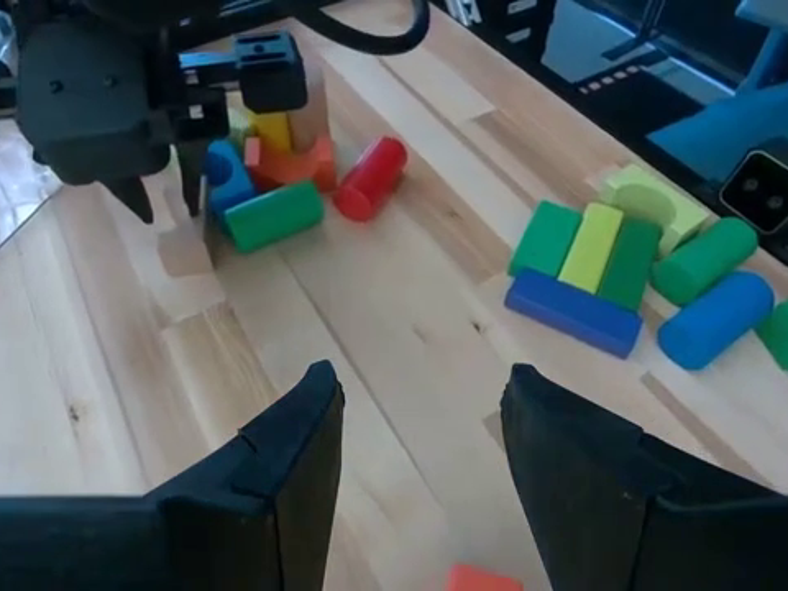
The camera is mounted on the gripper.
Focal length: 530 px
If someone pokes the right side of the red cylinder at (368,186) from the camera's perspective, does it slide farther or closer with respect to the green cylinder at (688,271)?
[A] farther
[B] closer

[A] farther

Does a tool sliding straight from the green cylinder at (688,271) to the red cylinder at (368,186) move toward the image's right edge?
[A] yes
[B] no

[B] no

